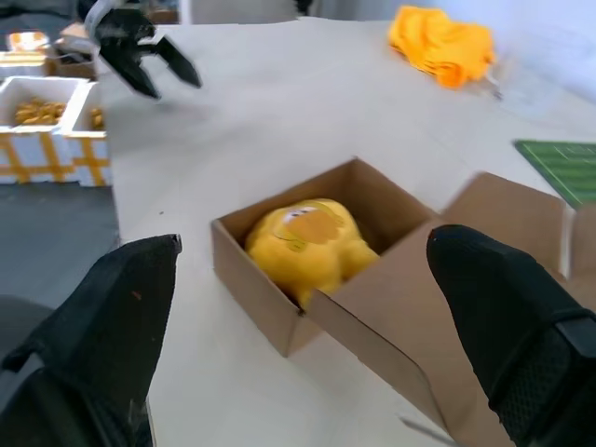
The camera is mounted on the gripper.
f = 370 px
the surface at (260, 233) camera distance ... 10.6 inches
depth of the surface at (285, 332) ... 9.5 inches
sensor-to-surface at (128, 282) distance ... 2.7 inches
closer: the surface at (526, 366) or the surface at (108, 52) ... the surface at (526, 366)
depth reading for the surface at (84, 289) ... 2.6 inches
the surface at (85, 287) depth value ... 2.6 inches
